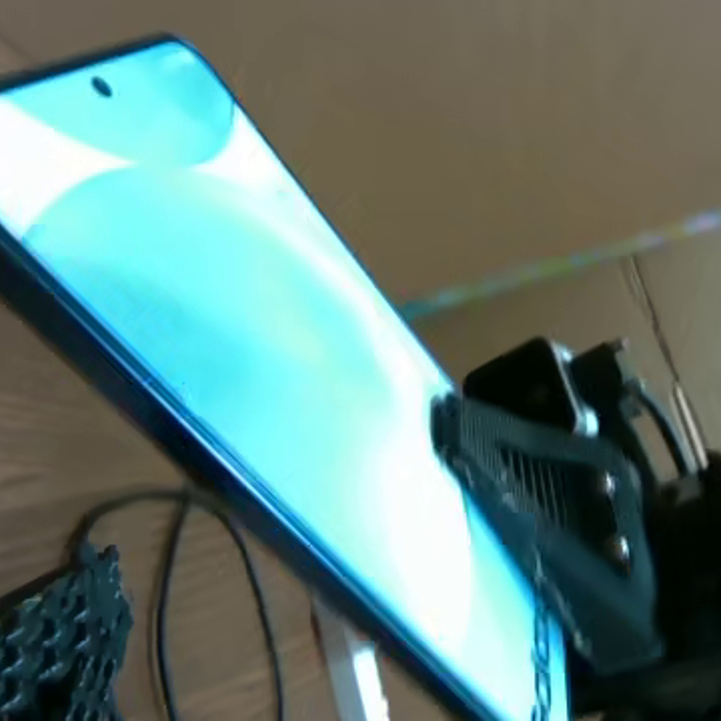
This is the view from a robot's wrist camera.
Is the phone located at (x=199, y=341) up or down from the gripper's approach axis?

Up

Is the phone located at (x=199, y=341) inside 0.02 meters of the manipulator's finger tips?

No

